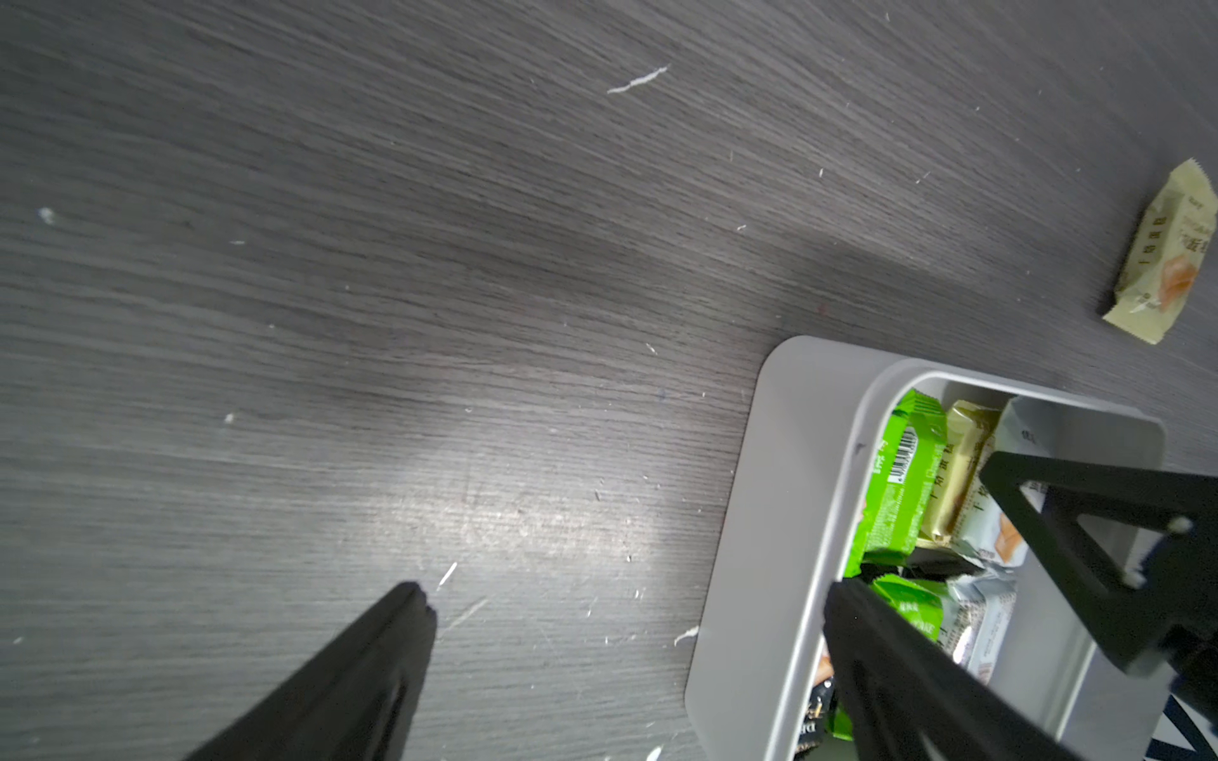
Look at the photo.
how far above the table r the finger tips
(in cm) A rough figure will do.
7
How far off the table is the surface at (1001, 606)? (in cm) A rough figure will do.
3
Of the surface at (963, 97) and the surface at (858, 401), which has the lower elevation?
surface at (963, 97)
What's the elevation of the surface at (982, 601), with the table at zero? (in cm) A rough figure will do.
3
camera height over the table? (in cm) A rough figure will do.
15
